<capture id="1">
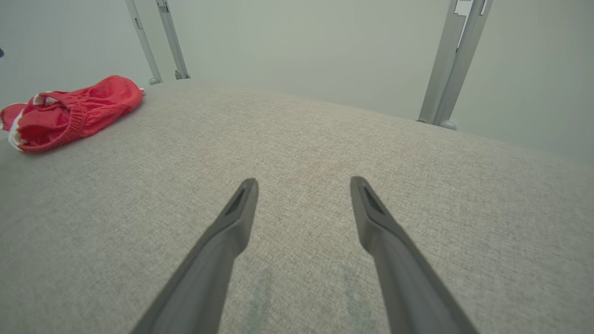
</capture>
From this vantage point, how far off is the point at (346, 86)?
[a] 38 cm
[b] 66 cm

[b] 66 cm

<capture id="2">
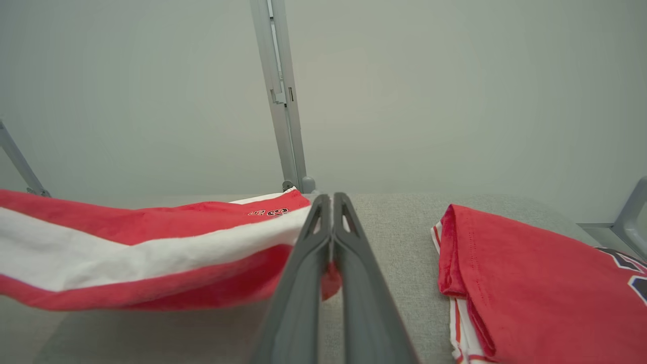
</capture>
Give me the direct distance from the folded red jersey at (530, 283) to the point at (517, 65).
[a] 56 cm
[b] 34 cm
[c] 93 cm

[a] 56 cm

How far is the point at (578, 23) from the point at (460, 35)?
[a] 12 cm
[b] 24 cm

[b] 24 cm

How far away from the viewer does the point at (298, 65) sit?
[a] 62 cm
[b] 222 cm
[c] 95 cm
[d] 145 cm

[a] 62 cm

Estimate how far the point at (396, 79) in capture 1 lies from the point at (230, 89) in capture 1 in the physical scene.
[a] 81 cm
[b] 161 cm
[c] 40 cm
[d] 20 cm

[c] 40 cm

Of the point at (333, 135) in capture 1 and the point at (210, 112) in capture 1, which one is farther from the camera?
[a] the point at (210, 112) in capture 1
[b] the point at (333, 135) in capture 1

[a] the point at (210, 112) in capture 1

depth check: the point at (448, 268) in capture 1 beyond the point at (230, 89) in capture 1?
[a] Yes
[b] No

[b] No

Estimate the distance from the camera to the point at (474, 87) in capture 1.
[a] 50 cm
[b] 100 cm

[a] 50 cm

